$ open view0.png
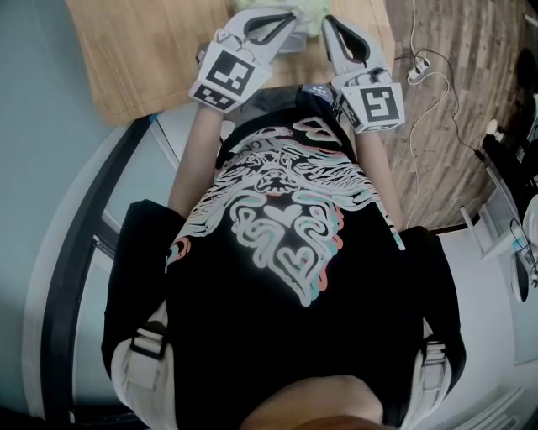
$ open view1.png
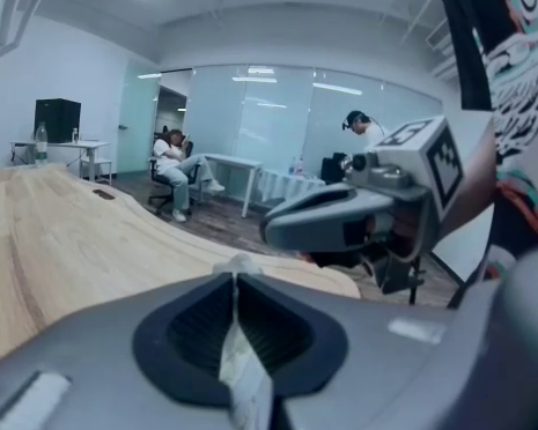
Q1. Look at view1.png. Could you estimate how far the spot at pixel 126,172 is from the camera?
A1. 2.66 m

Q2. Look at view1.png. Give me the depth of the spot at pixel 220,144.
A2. 2.85 m

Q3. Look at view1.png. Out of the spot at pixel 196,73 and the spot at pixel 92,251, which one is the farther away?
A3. The spot at pixel 196,73

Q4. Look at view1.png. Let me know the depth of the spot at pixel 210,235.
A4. 1.86 m

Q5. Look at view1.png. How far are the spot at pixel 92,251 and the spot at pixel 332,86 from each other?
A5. 3.23 m

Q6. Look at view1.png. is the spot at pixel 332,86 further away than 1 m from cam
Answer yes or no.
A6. Yes

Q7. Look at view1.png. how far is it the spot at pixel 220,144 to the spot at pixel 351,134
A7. 2.19 m

